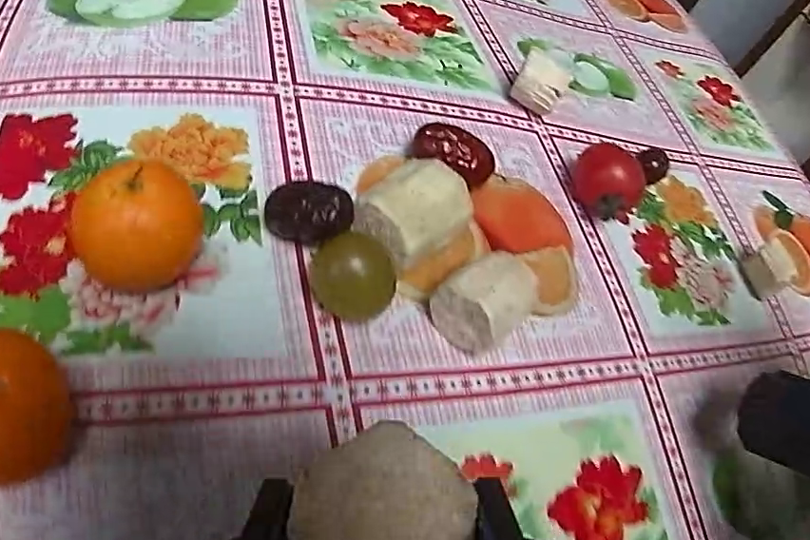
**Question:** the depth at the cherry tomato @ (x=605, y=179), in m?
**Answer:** 0.219 m

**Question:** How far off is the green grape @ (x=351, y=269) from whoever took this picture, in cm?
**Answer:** 15.6 cm

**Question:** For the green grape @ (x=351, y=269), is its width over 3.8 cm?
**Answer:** no

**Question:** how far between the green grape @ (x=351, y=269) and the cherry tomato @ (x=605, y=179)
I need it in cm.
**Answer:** 12.6 cm

